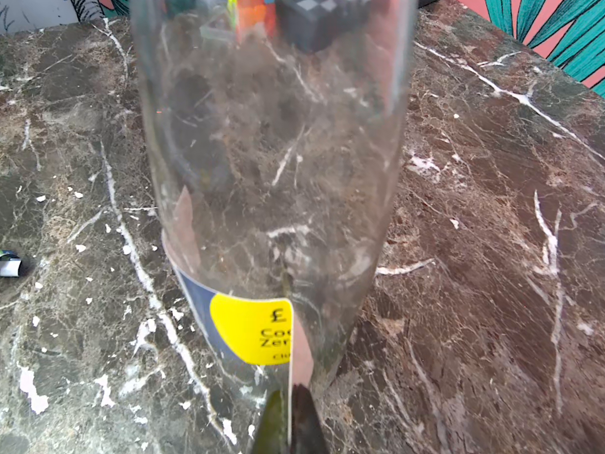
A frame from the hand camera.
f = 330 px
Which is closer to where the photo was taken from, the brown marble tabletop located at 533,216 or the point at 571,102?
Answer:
brown marble tabletop located at 533,216
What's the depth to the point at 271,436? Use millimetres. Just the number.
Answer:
74
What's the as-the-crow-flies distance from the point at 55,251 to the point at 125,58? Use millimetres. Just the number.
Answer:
261
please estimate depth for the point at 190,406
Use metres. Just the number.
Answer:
0.194
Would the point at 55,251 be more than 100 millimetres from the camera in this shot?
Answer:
Yes
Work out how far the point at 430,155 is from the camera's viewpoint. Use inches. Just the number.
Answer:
12.4
